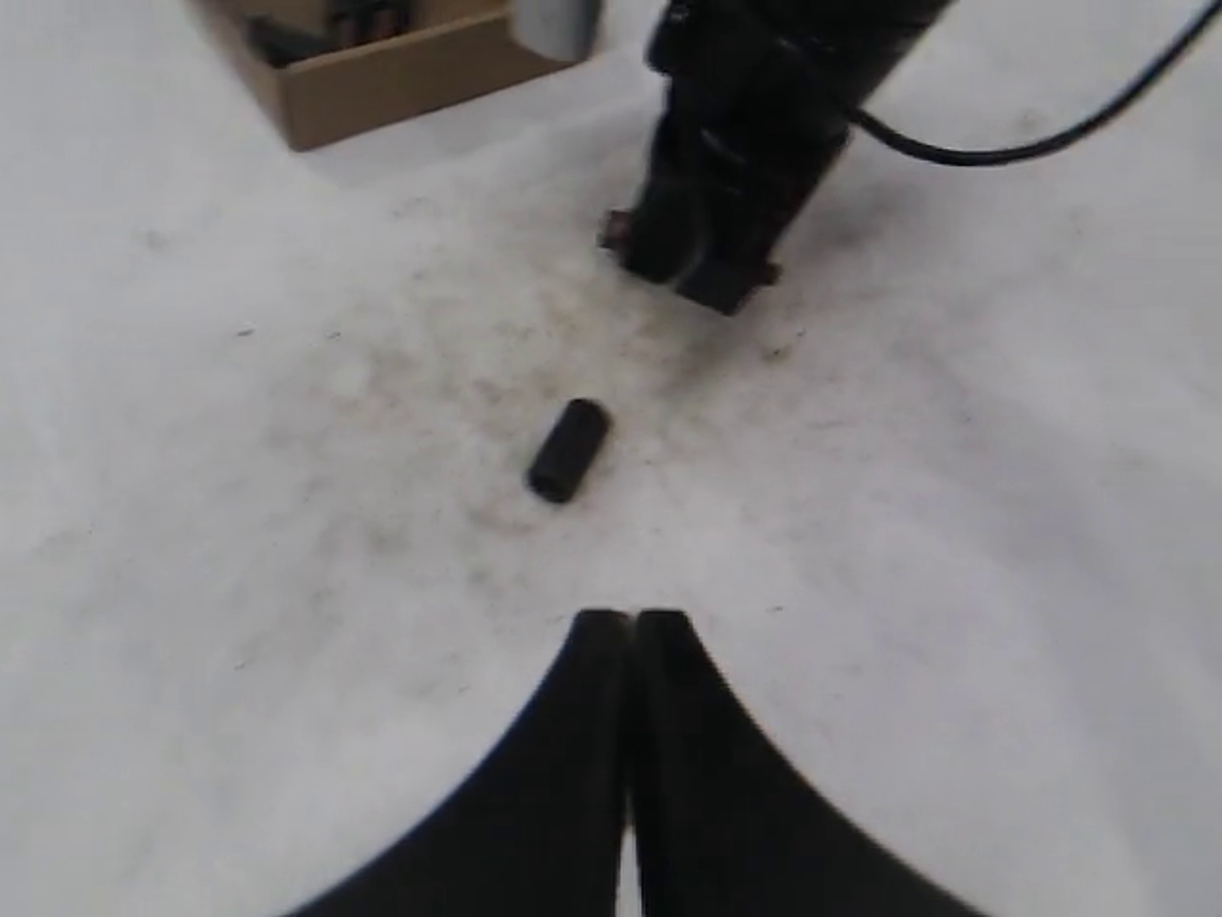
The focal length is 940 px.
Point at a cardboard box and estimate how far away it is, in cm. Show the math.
Position in the image: (461, 56)
Opposite edges: (243, 75), (541, 75)
Size in the image = 541 − 243 = 298 px
Actual size ≈ 12.7 cm
Distance from the camera = focal length × actual size ÷ size in the image = 940 × 12.7 ÷ 298 = 40.1 cm
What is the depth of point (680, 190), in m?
0.279
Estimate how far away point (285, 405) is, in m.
0.321
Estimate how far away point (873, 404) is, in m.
0.369
